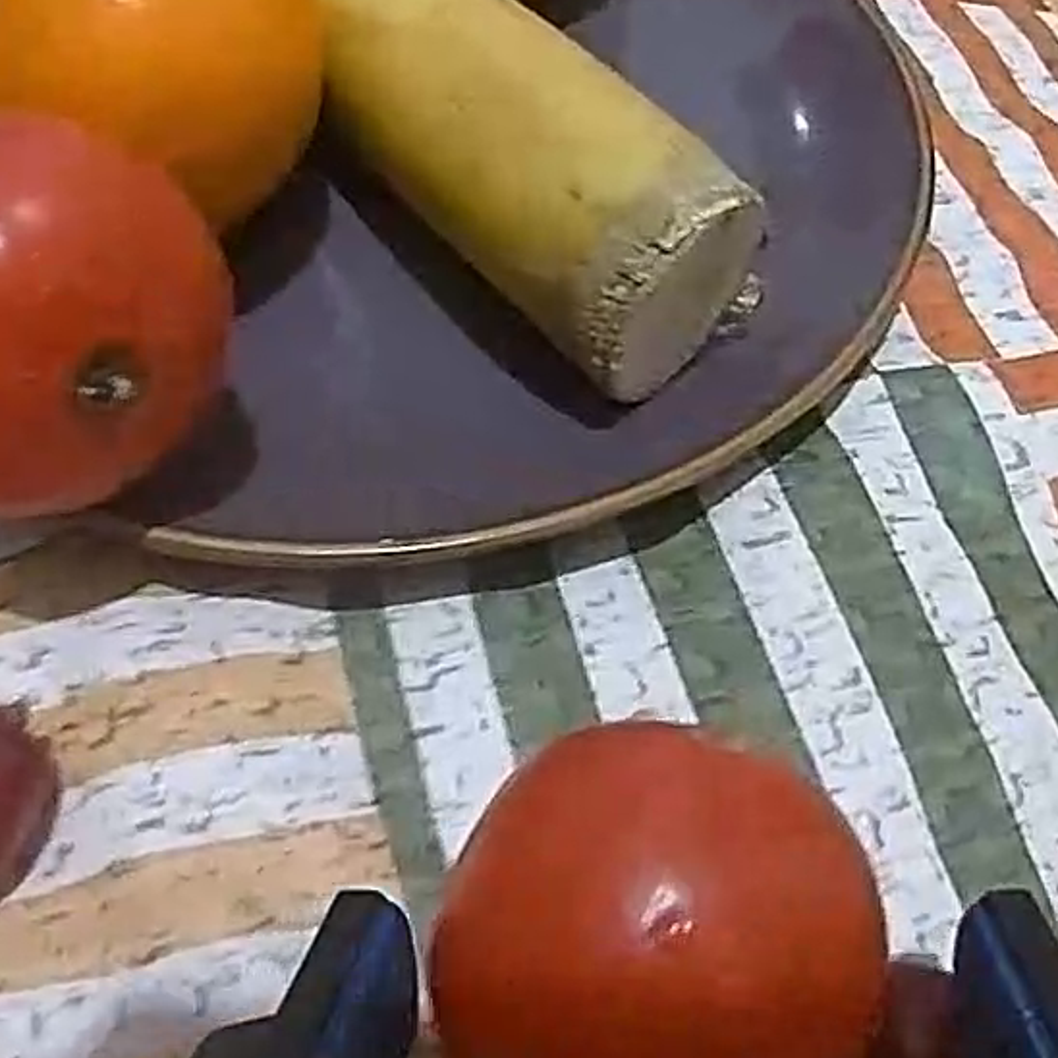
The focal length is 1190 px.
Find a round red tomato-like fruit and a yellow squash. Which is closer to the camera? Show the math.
Round red tomato-like fruit: at (661, 916), depth ≈ 10.2 cm
Yellow squash: at (510, 139), depth ≈ 15.4 cm
Compare the depths: 10.2 < 15.4
Closer to the camera: round red tomato-like fruit
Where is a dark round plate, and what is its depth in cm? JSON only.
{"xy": [392, 417], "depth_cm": 16.4}
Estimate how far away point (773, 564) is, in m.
0.164
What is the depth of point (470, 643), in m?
0.152
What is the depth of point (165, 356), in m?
0.124
